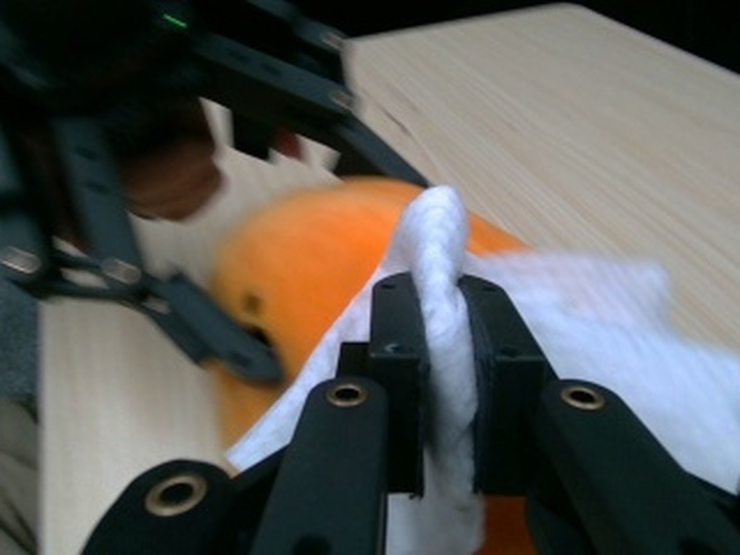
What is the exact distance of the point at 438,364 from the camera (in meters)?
0.084

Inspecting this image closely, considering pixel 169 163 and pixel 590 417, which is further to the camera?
pixel 169 163

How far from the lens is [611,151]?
37.4 centimetres

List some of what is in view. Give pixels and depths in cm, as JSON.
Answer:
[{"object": "wipe", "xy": [449, 260], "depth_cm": 9.7}]

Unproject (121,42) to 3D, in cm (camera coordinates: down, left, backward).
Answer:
(-6.7, 7.1, -14.5)

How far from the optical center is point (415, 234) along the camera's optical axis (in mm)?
106

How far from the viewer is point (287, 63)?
0.157 metres

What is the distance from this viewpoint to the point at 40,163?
14.3 cm

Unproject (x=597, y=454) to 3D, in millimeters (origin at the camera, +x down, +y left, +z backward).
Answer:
(20, -25, -55)

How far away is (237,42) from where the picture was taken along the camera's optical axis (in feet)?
0.510

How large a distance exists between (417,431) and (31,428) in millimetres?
351

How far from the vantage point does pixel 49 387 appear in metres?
0.236

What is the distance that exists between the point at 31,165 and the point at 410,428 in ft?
0.421

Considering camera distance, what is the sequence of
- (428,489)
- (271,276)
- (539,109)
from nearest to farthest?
(428,489)
(271,276)
(539,109)

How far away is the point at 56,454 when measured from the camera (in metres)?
0.213

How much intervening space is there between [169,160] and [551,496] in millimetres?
169

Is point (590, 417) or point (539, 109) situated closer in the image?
point (590, 417)

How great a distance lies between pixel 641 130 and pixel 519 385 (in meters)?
0.403
